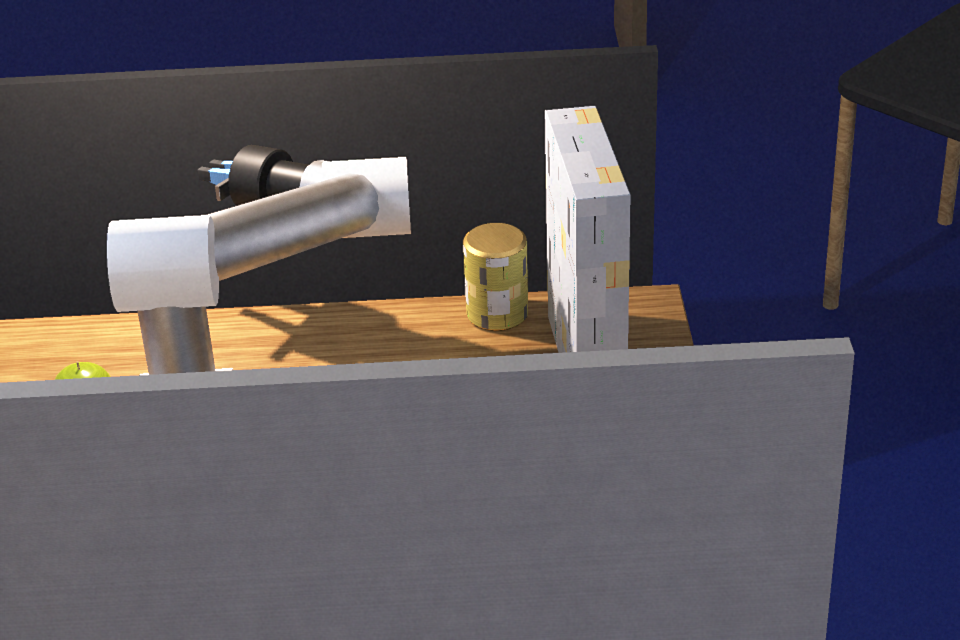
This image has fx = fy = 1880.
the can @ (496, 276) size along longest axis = 0.13 m
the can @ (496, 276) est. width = 0.07 m
